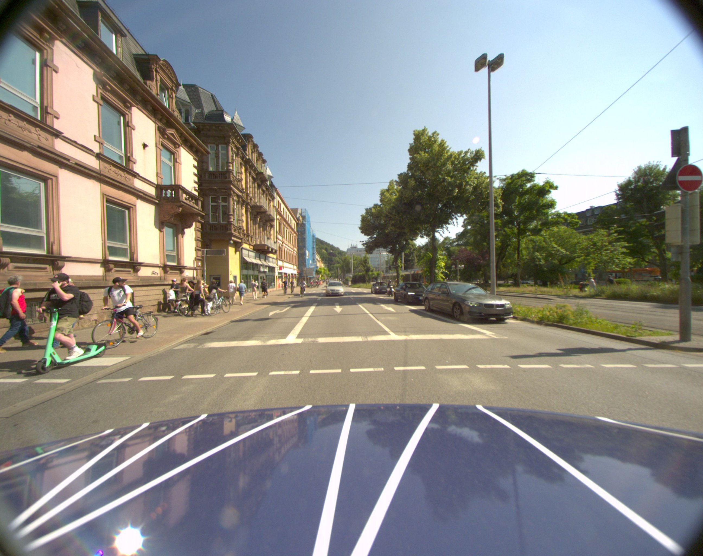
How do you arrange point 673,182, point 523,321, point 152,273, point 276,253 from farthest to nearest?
point 276,253 → point 152,273 → point 523,321 → point 673,182

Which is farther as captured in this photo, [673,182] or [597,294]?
[597,294]

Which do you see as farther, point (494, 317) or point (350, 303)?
point (350, 303)

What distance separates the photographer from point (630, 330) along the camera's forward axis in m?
7.09

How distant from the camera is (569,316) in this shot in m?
7.99

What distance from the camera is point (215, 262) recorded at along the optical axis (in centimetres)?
2033

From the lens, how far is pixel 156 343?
22.7ft

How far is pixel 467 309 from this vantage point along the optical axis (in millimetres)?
8525

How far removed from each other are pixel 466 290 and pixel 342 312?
19.1 feet

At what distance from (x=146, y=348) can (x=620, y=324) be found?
14832mm

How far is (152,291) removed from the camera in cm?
1172

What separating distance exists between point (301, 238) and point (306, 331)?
195 feet

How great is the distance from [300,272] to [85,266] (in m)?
57.2

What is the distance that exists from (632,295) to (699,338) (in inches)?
509

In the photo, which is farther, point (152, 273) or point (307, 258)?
point (307, 258)

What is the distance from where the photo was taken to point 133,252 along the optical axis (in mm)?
10719

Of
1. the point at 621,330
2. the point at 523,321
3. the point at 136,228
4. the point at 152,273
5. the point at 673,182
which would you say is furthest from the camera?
the point at 152,273

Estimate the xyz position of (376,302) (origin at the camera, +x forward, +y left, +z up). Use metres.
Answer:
(17.56, -1.70, -1.52)

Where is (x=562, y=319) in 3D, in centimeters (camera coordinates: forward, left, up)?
(808, -685, -127)

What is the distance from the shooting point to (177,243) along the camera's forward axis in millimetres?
13836

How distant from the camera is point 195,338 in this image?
7.53 m

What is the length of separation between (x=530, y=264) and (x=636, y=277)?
23.9 metres

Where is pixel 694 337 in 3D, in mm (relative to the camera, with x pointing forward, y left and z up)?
(6694, -9253, -1521)
